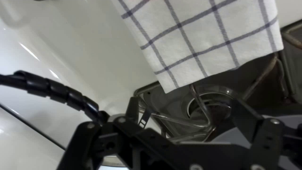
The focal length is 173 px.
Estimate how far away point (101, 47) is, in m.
0.254
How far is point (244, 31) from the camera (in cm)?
17.4
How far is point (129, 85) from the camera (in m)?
0.287
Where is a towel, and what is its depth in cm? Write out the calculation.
Location: (202, 35)
Edges: (139, 46), (283, 46)
Span in pixels = 283 - 139 = 144 px
Real span ≈ 15.4 cm
Depth = focal length * real span / span in pixels = 173 * 15.4 / 144 = 18.5 cm
